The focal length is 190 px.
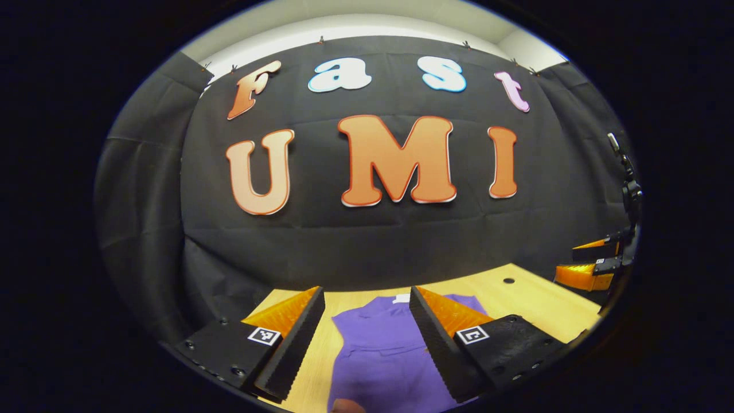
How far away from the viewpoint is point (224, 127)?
1.865ft

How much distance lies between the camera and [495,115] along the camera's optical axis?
1.574 ft

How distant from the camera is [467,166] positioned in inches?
21.22

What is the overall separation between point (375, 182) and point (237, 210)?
1.857 ft

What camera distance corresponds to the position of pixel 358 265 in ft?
2.144

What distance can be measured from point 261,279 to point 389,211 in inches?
25.82

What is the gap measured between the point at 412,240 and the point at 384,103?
0.543 meters

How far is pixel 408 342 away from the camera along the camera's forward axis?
349 mm

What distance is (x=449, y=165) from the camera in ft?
1.789

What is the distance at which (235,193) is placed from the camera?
596mm

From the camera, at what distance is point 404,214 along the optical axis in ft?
1.945

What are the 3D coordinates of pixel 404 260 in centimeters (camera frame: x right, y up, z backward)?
(14.1, -21.2, -64.3)

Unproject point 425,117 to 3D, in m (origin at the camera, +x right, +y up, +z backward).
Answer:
(0.193, 0.343, -0.510)

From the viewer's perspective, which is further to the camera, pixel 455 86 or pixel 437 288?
pixel 437 288

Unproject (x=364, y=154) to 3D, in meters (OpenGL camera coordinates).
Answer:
(-0.004, 0.196, -0.542)

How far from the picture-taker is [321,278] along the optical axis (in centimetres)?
67.3

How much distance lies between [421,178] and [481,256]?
46.4cm

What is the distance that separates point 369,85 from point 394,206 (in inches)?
19.64

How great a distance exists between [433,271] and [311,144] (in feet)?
2.273
